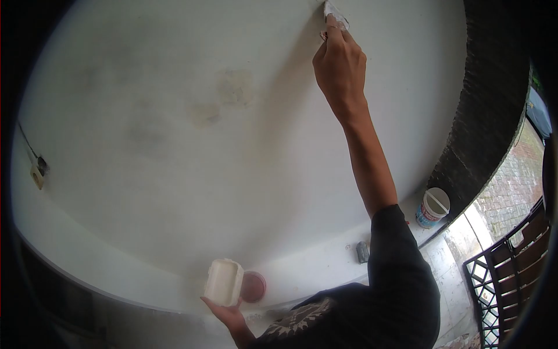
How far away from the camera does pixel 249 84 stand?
11.11 inches

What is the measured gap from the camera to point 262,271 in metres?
0.908

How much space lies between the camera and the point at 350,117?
8.96 inches

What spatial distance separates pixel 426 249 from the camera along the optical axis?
1.105 meters

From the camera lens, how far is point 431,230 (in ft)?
2.550

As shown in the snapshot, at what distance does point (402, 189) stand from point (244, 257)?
99.4 centimetres

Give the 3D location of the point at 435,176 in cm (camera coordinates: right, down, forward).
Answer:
(93.1, -1.5, 80.1)

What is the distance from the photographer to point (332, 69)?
196mm

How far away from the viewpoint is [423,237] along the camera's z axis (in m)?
0.761

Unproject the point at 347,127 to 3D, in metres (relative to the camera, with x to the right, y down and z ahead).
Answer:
(0.093, -0.075, 0.242)

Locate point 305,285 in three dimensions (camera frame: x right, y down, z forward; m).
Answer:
(0.115, 0.570, 0.828)

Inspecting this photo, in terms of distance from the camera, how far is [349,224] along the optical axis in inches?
35.45

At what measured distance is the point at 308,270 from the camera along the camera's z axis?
87.5 centimetres
